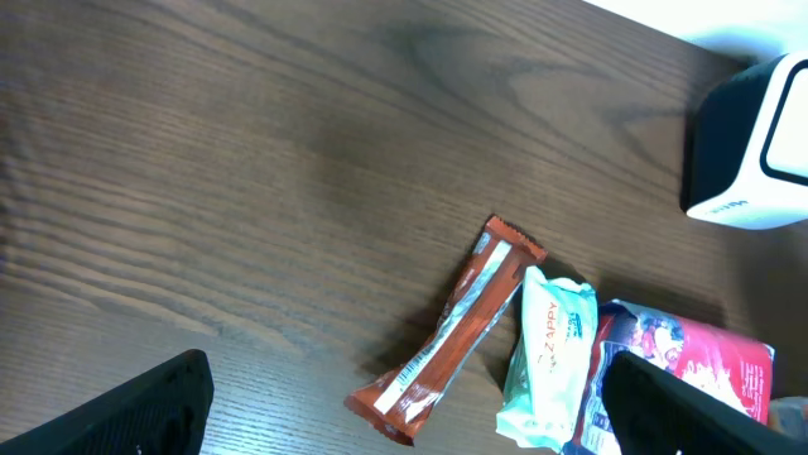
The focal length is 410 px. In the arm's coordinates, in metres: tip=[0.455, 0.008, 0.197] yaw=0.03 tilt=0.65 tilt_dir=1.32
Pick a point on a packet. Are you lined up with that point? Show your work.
Packet: at (394, 403)
Spot straight below the gripper: (344, 322)
Gap right in the image ≈ 0.030 m
Gap up in the image ≈ -0.048 m
Image right, in the arm's axes = (cos(yaw), sin(yaw)) = (cos(0.03), sin(0.03)) = (1.000, 0.030)
Image up, in the arm's axes = (-sin(yaw), cos(yaw)) = (-0.030, 1.000)
Move = gap right × image right + gap up × image up = 0.030 × (1.000, 0.030) + (-0.048) × (-0.030, 1.000) = (0.031, -0.047) m
New position = tip + move = (0.455, 0.008) + (0.031, -0.047) = (0.486, -0.039) m
Length of the move = √(0.031² + (-0.047)²) = 0.056 m
Lined up (within 0.02 m)? 0.056 ≥ 0.02, so no
